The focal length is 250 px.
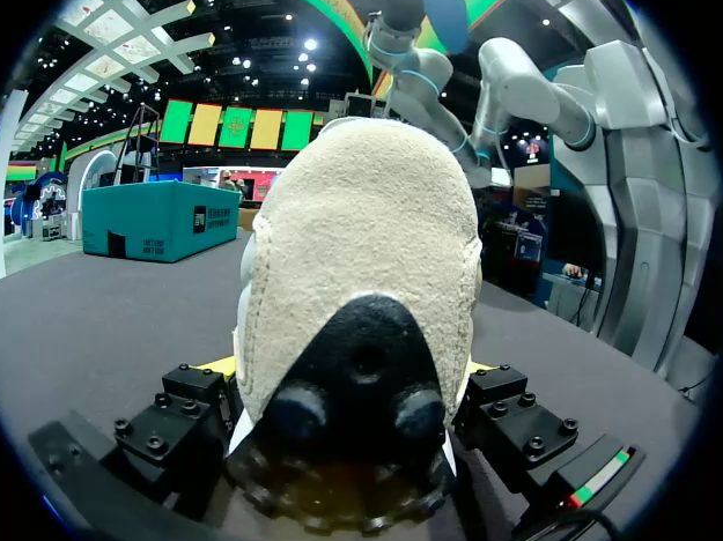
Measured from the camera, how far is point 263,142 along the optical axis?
424.9 centimetres

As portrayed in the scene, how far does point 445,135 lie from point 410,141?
0.523 m

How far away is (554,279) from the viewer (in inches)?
35.67

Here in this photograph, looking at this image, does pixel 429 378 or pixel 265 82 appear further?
pixel 265 82

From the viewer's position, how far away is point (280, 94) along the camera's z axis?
4080 millimetres

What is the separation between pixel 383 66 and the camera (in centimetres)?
40.3

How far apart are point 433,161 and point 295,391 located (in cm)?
6.8

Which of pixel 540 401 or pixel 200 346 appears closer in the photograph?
pixel 540 401

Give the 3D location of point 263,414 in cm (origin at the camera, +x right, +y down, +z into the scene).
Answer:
(-2.4, 3.6, 5.0)

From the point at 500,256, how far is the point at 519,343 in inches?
160.08

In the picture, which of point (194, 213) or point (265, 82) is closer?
point (194, 213)

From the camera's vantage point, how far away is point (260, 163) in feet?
14.325

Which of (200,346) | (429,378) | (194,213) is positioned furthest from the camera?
(194,213)

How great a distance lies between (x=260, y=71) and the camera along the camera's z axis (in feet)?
11.677

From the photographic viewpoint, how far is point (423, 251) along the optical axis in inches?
2.29

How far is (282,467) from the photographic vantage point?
0.042 m

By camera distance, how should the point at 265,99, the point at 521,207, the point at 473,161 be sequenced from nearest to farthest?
1. the point at 473,161
2. the point at 521,207
3. the point at 265,99

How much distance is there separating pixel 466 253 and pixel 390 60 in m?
0.537

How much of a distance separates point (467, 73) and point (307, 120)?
3.516m

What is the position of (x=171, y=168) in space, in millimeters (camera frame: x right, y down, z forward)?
(-4179, -2266, 3852)

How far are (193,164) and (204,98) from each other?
63.20 inches

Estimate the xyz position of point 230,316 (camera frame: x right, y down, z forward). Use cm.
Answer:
(-12.0, 4.2, 20.0)

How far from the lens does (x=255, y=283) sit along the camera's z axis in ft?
0.184
